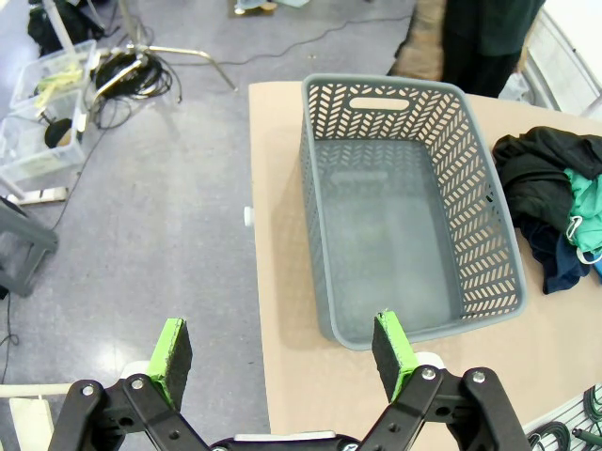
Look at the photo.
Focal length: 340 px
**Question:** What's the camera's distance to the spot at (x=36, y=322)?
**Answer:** The spot at (x=36, y=322) sits about 43.3 inches away.

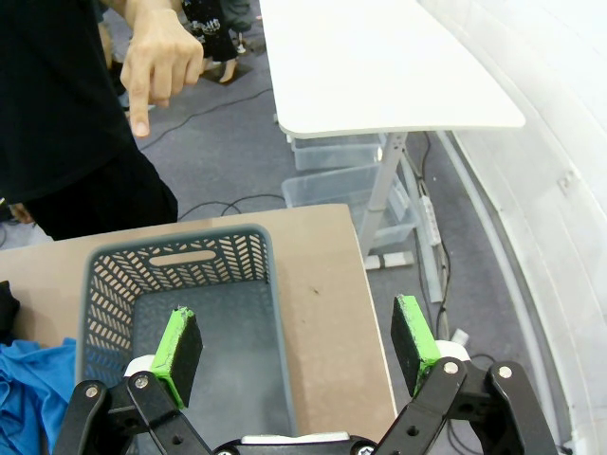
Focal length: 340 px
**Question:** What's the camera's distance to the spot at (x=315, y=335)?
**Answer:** The spot at (x=315, y=335) sits about 17.1 inches away.

